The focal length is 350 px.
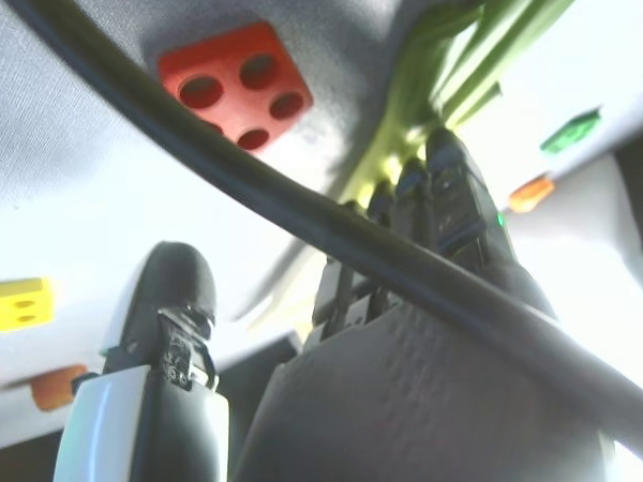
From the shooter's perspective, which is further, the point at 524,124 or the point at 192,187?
the point at 524,124

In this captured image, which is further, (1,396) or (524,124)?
(1,396)

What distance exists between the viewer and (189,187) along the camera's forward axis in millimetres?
160

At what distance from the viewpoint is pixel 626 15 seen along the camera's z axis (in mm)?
171

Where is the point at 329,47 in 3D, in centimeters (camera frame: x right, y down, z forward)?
(0.3, -6.6, 12.1)

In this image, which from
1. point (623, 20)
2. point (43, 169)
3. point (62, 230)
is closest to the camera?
point (43, 169)

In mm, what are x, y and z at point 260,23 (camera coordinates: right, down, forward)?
(-17, -63, 103)

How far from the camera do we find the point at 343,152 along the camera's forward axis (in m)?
0.183

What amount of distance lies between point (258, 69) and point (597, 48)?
19.8 centimetres

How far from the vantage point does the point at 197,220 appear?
0.186 meters

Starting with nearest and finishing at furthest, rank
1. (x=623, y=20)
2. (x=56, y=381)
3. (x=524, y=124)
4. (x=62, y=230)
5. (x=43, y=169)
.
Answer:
1. (x=43, y=169)
2. (x=62, y=230)
3. (x=623, y=20)
4. (x=524, y=124)
5. (x=56, y=381)

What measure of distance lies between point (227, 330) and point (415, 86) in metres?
0.401

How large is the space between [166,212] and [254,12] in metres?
0.102

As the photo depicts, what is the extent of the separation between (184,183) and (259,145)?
4.1cm

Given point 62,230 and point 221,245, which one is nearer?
point 62,230

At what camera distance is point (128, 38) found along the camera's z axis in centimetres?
9.3

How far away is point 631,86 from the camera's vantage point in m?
0.267

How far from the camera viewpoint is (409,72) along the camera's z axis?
0.430 feet

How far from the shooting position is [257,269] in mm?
294

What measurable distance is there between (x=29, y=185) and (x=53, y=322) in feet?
0.463

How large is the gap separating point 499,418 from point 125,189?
0.149 m

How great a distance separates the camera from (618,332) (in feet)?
1.590

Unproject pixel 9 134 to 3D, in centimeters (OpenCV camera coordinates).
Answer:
(-9.1, -3.1, 10.4)
